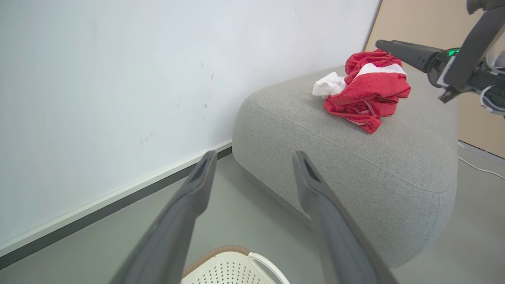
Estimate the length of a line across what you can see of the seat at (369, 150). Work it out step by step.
Real size ≈ 51.0 cm
Edge pixels: (258, 90), (455, 197)
Size in the image = √((455 - 258)² + (197 - 90)²) = 224 px
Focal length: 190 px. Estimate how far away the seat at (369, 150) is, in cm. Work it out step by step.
Depth = focal length × real size / size in the image = 190 × 51.0 / 224 = 43.3 cm
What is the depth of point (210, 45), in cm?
54.3
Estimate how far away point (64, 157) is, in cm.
42.3
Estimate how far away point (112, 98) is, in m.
0.437
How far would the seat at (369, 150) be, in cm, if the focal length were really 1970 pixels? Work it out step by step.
Depth = focal length × real size / size in the image = 1970 × 51.0 / 224 = 448.5 cm
